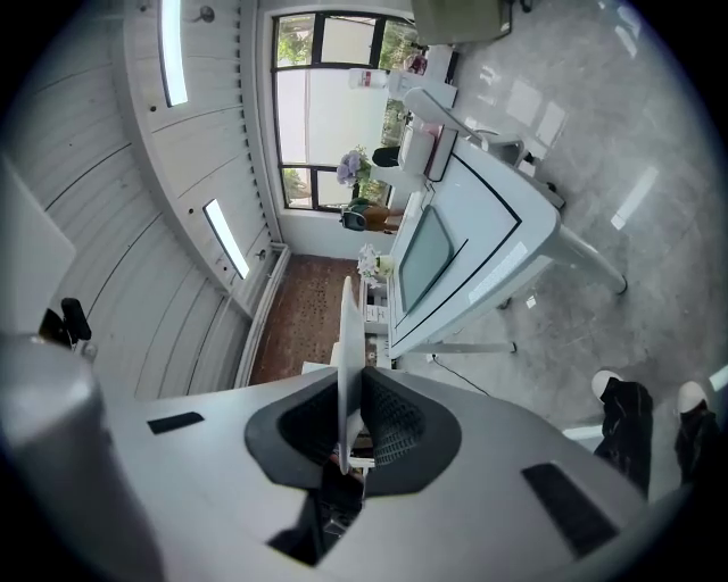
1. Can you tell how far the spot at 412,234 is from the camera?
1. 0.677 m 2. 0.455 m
1
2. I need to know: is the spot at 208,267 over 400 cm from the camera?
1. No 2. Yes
1
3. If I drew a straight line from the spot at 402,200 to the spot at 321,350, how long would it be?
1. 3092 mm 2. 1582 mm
1
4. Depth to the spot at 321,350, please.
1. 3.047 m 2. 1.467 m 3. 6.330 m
1
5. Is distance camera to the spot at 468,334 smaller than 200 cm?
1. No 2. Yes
2
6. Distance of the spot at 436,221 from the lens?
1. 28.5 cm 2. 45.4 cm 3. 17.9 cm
2
